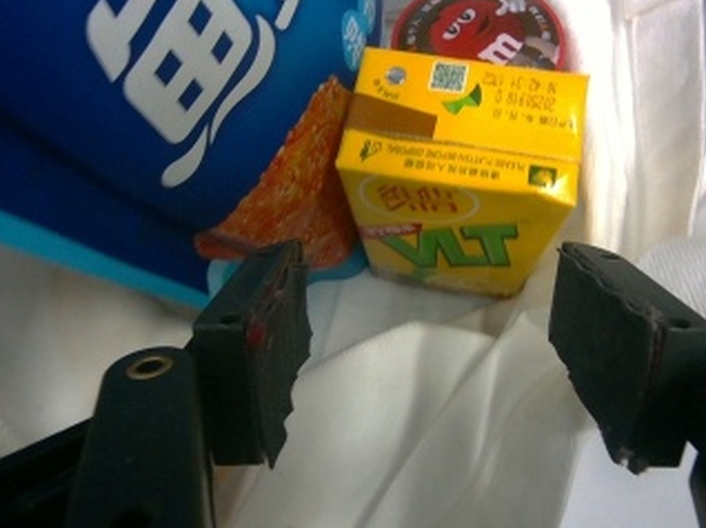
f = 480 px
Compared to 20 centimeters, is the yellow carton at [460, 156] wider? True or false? False.
